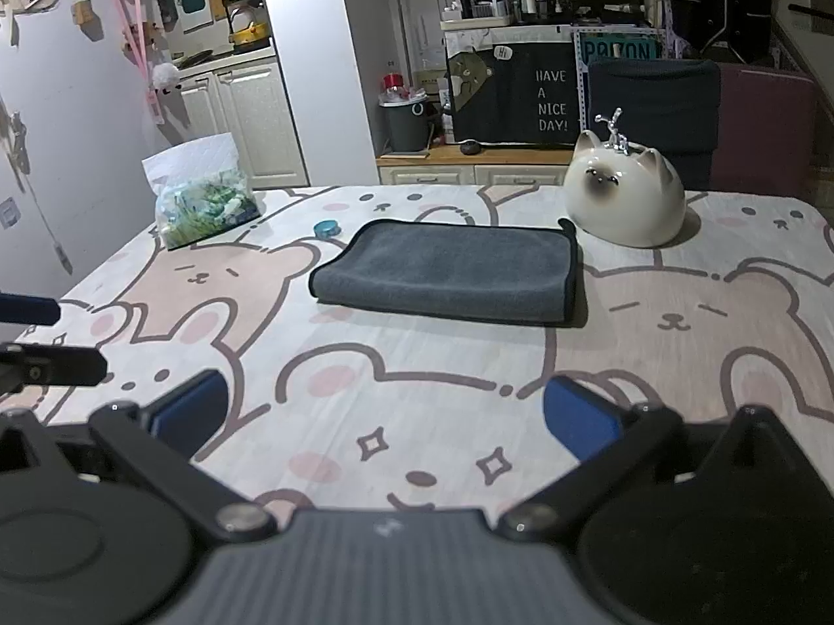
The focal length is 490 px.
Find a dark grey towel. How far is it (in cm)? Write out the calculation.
Location: (407, 267)
Edges: (312, 272), (576, 272)
Size in pixels = 576 − 312 = 264 px
Real size ≈ 30.3 cm
Depth = focal length × real size / size in pixels = 490 × 30.3 / 264 = 56.2 cm
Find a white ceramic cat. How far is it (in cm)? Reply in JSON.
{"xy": [622, 191], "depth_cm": 53.8}
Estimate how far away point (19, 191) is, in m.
0.874
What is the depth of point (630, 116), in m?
1.161
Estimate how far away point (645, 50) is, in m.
1.743
